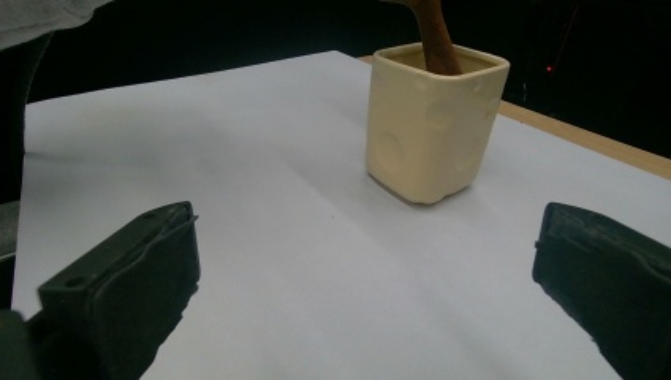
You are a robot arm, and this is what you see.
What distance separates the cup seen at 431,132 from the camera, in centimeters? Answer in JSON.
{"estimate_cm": 24.0}
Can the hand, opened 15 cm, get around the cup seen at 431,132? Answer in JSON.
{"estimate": true}
